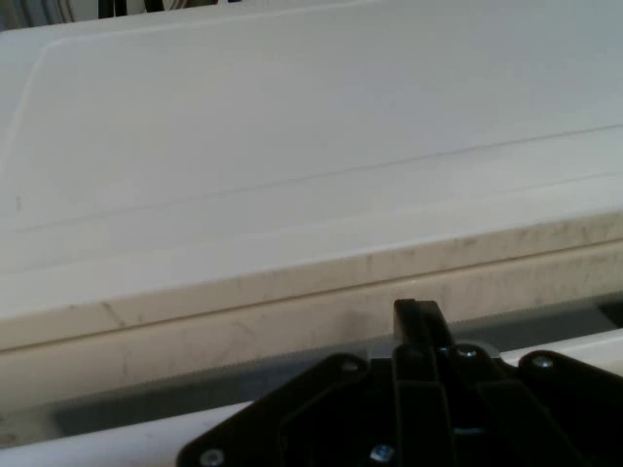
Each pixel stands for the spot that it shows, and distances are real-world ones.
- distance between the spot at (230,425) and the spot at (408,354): 4.5 centimeters
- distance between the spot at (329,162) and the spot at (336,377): 15.0 centimeters
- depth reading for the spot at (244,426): 10.9 centimeters
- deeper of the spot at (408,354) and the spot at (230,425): the spot at (408,354)
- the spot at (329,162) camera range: 26.3 centimeters
